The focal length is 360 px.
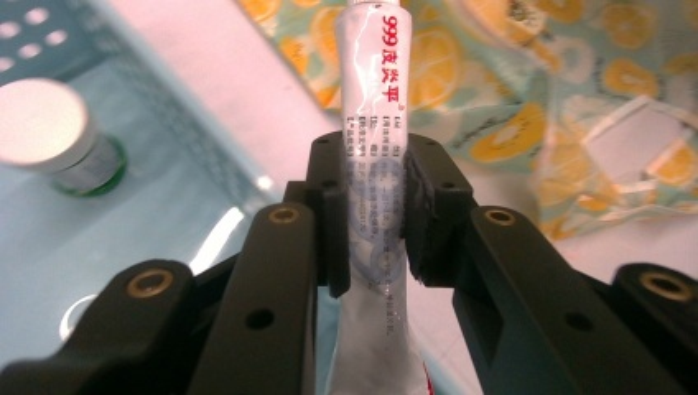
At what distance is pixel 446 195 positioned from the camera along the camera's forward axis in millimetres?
79

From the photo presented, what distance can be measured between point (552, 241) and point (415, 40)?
6.65 inches

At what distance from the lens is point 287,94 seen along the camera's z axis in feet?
0.79

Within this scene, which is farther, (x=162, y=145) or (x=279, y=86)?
(x=279, y=86)

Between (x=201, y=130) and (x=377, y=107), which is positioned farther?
(x=201, y=130)

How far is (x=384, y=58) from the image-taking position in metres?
0.09

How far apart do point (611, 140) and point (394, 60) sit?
0.28 metres

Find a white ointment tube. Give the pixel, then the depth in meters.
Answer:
[374,99], 0.087 meters

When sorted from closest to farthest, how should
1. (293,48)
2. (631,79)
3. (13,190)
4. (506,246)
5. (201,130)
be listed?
(506,246) < (201,130) < (13,190) < (293,48) < (631,79)

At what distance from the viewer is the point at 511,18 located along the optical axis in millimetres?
266

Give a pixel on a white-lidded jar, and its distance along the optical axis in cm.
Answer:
(45, 124), 15.3 cm

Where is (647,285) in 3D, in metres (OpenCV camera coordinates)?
(0.052, 0.015, 0.061)

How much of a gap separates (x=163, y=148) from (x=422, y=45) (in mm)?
163

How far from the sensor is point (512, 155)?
21.4 centimetres

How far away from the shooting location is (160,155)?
0.698ft

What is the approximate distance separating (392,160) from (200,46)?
0.672ft

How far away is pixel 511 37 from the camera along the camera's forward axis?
266 millimetres

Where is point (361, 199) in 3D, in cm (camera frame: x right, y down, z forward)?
(0.3, 0.1, 9.0)

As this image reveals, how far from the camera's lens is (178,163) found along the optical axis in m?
0.21

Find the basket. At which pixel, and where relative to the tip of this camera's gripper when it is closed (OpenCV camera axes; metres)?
[50, 32], offset (-0.167, -0.086, 0.085)
